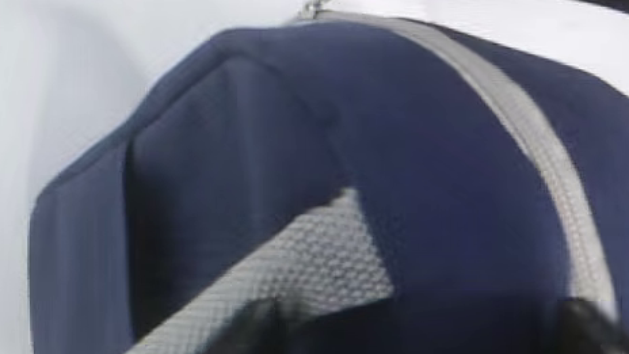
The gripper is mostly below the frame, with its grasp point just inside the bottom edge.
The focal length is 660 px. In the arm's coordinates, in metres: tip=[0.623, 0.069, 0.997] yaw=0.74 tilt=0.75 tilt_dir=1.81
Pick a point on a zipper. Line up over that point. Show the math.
Zipper: at (582, 229)
Spot straight below the gripper: (417, 346)
Error right in the image: about 0.025 m
Error up in the image: about 0.021 m
Image right, in the arm's axes = (cos(yaw), sin(yaw)) = (cos(0.74), sin(0.74)) = (0.738, 0.674)
Image up, in the arm's axes = (-sin(yaw), cos(yaw)) = (-0.674, 0.738)
Move = error right * image right + error up * image up = 0.025 * (0.738, 0.674) + 0.021 * (-0.674, 0.738) = (0.004, 0.032) m
New position = tip + move = (0.623, 0.069) + (0.004, 0.032) = (0.627, 0.101) m
Length of the move = sqrt(0.004^2 + 0.032^2) = 0.032 m
Lined up already (within 0.02 m)? 0.032 >= 0.02, so no
